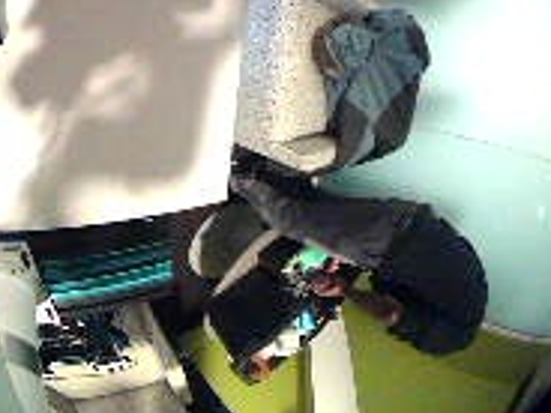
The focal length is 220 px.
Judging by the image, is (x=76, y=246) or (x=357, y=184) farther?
(x=357, y=184)

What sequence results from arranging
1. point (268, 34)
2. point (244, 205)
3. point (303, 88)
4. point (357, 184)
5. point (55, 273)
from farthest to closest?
point (357, 184)
point (244, 205)
point (303, 88)
point (268, 34)
point (55, 273)

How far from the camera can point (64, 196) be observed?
19.8cm

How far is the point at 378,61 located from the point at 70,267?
1.347 m

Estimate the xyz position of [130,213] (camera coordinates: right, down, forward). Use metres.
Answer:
(-0.194, 0.021, 0.273)

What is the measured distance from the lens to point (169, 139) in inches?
10.35

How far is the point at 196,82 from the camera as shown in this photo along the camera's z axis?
250mm

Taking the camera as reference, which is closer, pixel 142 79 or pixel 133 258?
pixel 142 79

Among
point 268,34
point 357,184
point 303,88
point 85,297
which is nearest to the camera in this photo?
point 85,297

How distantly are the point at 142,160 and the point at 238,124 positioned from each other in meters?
0.879

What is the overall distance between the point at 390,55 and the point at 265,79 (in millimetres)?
662

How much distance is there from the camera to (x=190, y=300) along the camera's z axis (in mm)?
1708

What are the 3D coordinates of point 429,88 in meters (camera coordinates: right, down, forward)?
(1.169, -0.735, 1.338)

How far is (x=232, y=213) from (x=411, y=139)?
4.700 ft

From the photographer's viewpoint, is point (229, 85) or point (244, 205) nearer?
point (229, 85)

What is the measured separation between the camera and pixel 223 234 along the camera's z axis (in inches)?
61.38

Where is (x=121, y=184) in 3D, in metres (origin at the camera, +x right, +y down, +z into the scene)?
(-0.192, -0.017, 0.245)

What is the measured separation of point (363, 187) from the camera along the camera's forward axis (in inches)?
79.00

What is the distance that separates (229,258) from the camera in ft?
5.605

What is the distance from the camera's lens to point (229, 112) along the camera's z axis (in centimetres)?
31.1

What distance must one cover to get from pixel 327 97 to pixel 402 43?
18.49 inches

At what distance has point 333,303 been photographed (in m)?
1.419

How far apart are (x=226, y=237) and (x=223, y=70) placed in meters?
1.410
